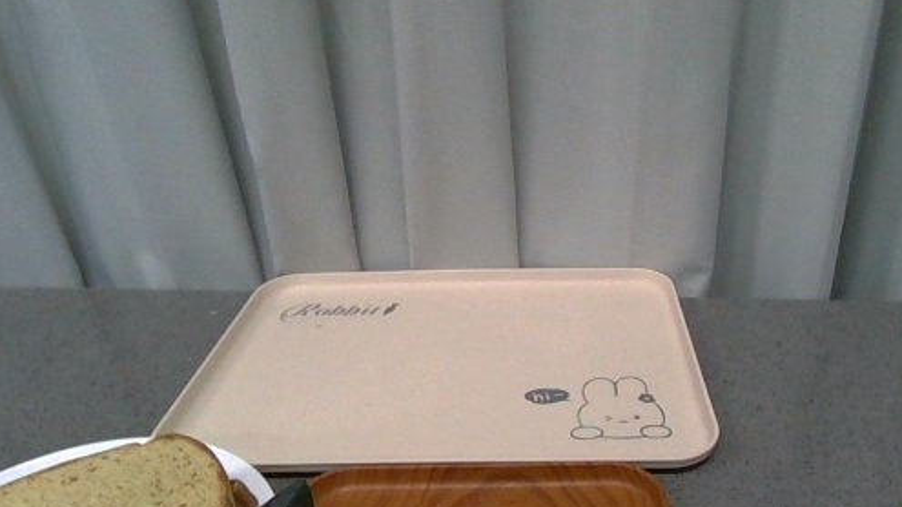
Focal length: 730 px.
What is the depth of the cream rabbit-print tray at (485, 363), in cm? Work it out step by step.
True size ≈ 37.6 cm
Edges: (195, 372), (698, 367)
Apparent size = √((698 − 195)² + (372 − 367)²) = 503 px
Distance from the camera = focal length × true size / apparent size = 730 × 37.6 / 503 = 54.6 cm
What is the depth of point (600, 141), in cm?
59.9
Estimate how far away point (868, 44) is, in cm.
53.7
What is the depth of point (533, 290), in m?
0.656
